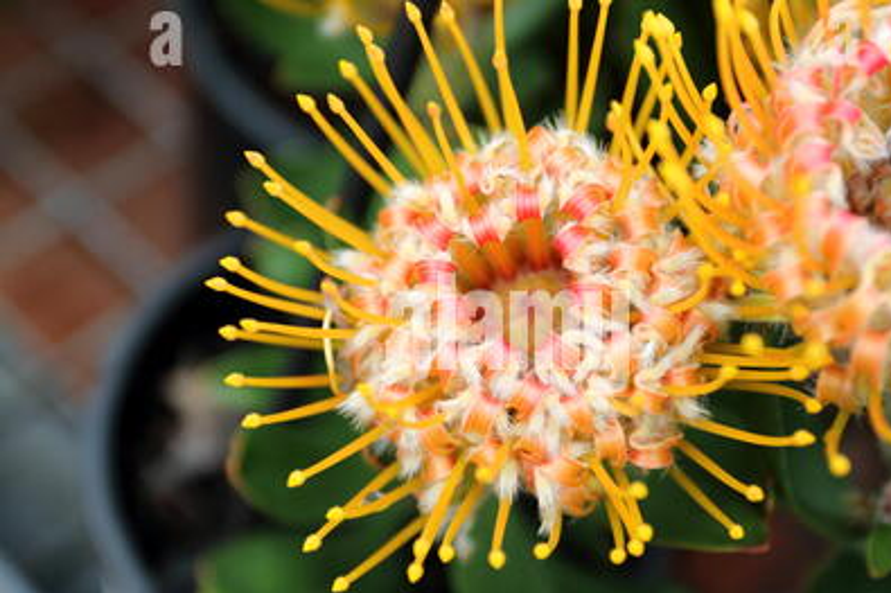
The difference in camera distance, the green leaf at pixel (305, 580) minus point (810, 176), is 17.7 cm.
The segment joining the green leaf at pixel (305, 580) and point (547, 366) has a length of 17.8 cm.
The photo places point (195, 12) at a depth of 71.7 cm.
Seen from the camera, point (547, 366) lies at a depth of 44.0 cm.
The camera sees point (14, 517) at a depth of 82.3 cm.
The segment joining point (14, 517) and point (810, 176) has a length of 48.5 cm.
